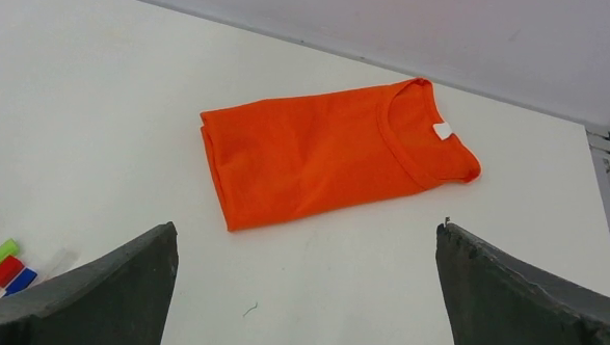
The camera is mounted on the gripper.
Tell me the distance from the viewpoint to the surface at (241,204). I need it in metres. Roughly is fine. Reply in plain English.

0.44 metres from the camera.

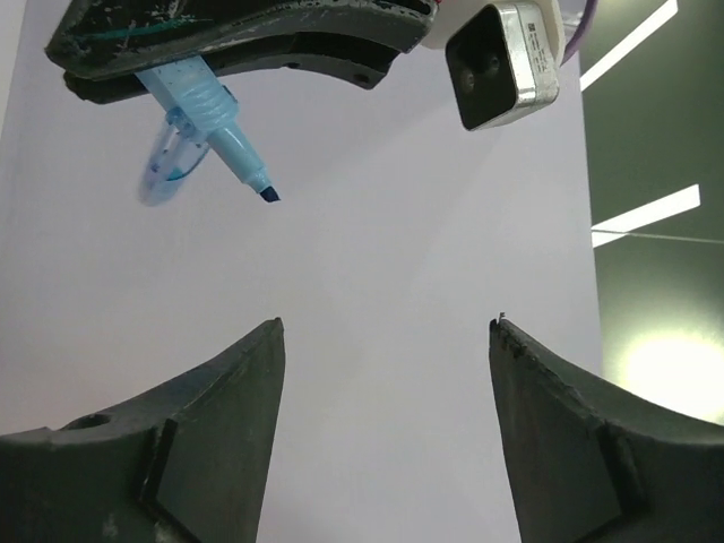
Tell me the distance from the viewpoint to the surface at (511,252). I need it in metres. Roughly is fine. Reply in plain English.

0.81 metres from the camera.

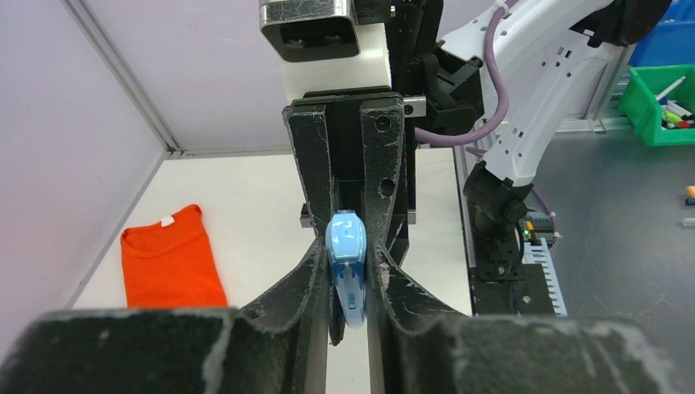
Tell me the distance from the viewpoint to the surface at (422,71). I need it in metres. Roughly is fine. Reply in plain English.

0.27 metres from the camera.

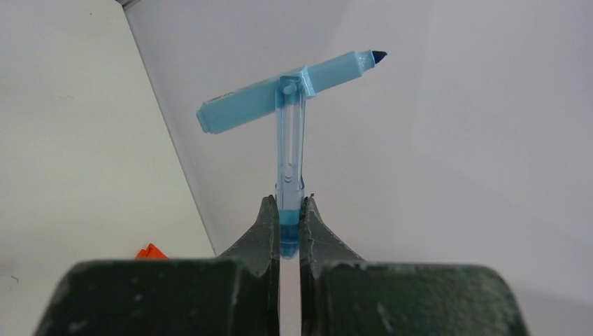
Tell me the distance from the viewpoint to the surface at (110,172). I need it in metres. Roughly is fine. Reply in plain English.

0.53 metres from the camera.

